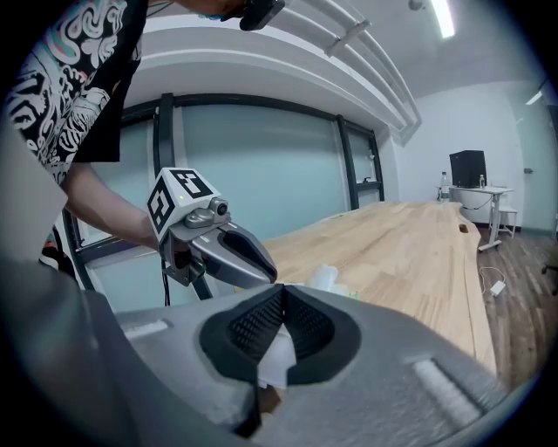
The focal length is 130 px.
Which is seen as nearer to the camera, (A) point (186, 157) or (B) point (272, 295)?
(B) point (272, 295)

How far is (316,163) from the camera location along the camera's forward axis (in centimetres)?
128.0

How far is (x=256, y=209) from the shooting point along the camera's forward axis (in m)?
1.015

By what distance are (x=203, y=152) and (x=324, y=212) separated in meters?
1.233

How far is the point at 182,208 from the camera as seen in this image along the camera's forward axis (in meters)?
0.118

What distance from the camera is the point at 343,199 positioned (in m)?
1.526

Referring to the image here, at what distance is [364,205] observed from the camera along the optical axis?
176.2 centimetres

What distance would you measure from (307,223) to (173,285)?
122.0 cm

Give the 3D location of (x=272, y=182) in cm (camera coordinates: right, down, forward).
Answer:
(-7.2, -30.5, 106.3)

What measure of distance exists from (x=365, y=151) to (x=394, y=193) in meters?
0.838

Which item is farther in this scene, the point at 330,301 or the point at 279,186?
the point at 279,186

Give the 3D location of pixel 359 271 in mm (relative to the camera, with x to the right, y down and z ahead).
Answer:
(180, 122, 266)

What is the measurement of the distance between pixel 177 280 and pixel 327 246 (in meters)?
0.424

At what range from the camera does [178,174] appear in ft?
0.449

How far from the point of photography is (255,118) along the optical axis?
940mm

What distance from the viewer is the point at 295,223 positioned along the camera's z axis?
47.01 inches

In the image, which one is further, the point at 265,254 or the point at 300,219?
the point at 300,219

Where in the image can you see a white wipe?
(276, 361)
